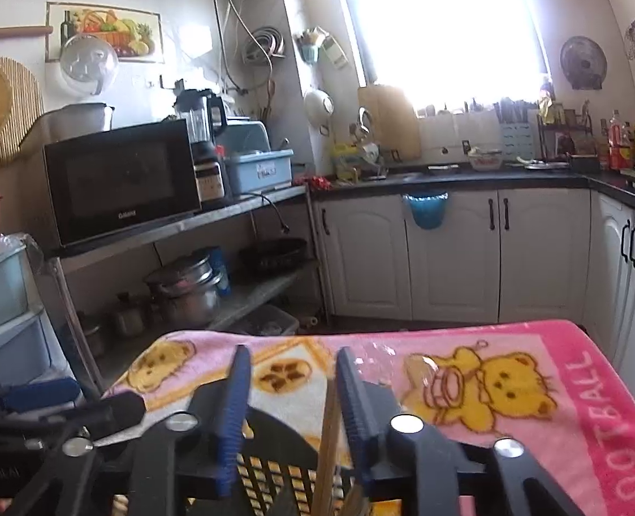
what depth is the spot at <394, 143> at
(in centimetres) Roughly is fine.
About 185 centimetres from the camera.
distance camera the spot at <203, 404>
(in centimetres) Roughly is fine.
It's about 8 centimetres away.
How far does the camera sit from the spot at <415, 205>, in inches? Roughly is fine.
Around 52 inches.
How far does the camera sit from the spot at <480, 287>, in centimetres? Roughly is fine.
About 137 centimetres.
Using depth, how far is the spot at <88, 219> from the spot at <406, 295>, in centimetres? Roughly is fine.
131 centimetres
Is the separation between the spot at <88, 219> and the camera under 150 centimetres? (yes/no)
Yes
